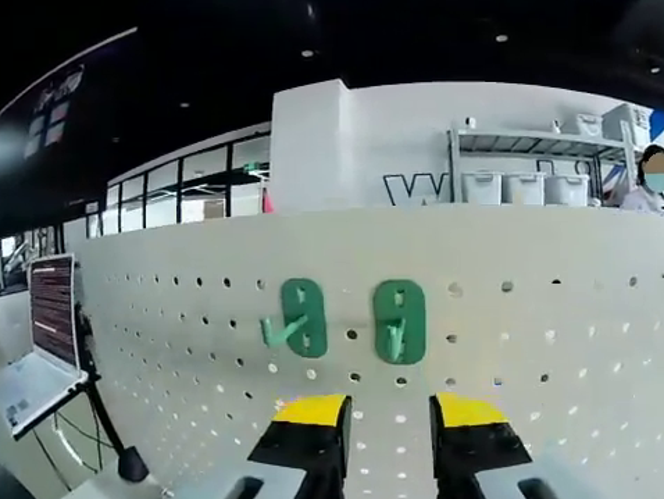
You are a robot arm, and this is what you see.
Which is more close to camera, the green hook at pixel (399, 328) or the spot at (282, 192)?
Answer:
the green hook at pixel (399, 328)
The white pegboard at pixel (618, 334) is it farther from camera than the spot at (467, 99)? (Y/N)
Answer:
N
what is distance of the spot at (416, 177) to the camera
Roughly is fine.
Answer:
2.5 m
With the spot at (238, 367) as zero, what's the depth of the spot at (310, 56)? Roughly is fine.
Answer:
2.0 m
Check whether the distance from the camera to the spot at (571, 166) exceeds 1 m. (Y/N)
Answer:
Y
Distance of the spot at (295, 118) from camera < 6 m? (Y/N)
Answer:
Y
